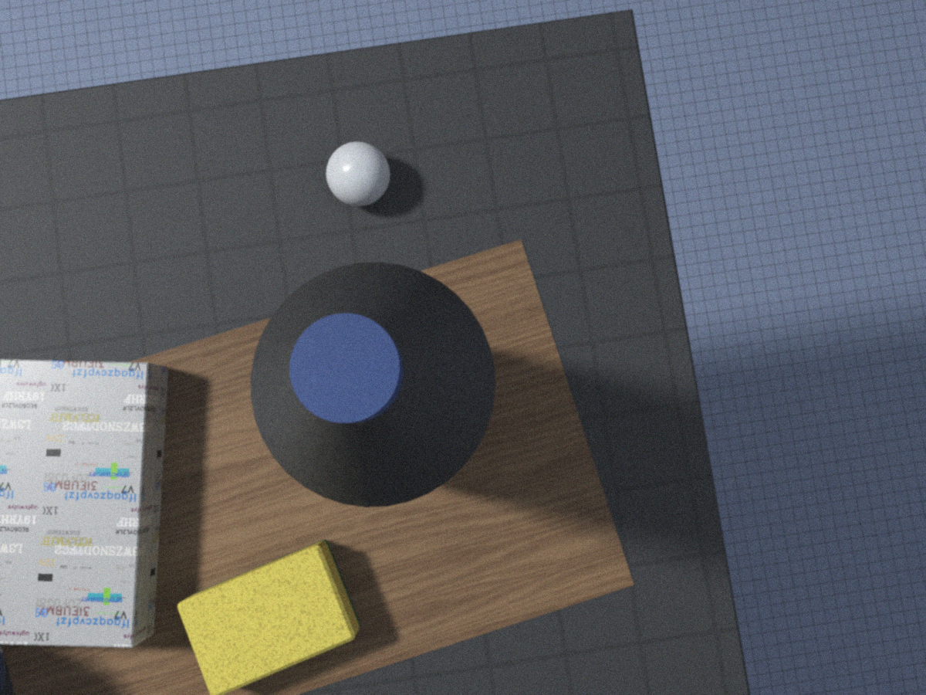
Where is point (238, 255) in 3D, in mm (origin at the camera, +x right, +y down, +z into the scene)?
(-140, -57, 566)

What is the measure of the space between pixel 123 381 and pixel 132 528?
84mm

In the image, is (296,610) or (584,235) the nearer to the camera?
(296,610)

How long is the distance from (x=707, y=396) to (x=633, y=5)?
657 mm

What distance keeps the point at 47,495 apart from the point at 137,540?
0.06m

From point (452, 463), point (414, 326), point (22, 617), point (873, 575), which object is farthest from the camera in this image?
point (873, 575)

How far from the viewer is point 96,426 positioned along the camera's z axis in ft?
1.70

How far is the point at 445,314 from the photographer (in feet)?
1.02

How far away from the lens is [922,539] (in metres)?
1.43

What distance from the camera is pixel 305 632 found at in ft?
1.68

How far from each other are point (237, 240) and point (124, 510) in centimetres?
17.5

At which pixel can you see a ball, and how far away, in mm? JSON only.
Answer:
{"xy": [358, 174], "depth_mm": 532}

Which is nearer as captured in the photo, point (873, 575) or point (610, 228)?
point (610, 228)

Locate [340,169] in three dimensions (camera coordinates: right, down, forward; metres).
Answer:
(-0.072, -0.105, 0.534)

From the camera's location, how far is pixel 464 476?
553mm

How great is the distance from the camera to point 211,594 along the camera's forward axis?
1.689ft

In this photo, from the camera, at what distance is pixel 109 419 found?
52.0 cm

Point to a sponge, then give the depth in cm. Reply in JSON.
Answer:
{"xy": [269, 618], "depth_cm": 51.4}

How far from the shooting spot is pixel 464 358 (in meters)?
0.31
